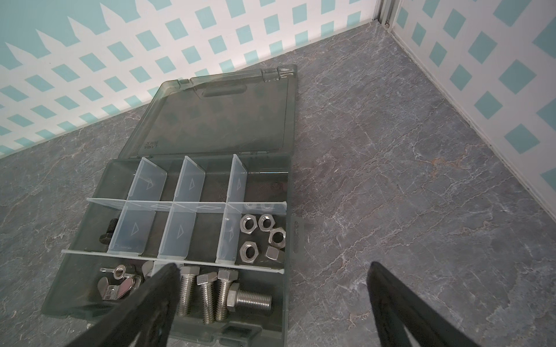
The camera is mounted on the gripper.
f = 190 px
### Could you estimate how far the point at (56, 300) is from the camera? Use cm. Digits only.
24.3

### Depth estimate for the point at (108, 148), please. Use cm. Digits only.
40.1

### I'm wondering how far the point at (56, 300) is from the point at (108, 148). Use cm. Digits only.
25.7

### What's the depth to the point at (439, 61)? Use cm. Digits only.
35.0

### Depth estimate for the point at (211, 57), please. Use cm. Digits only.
43.1

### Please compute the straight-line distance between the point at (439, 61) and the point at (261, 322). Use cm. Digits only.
48.2

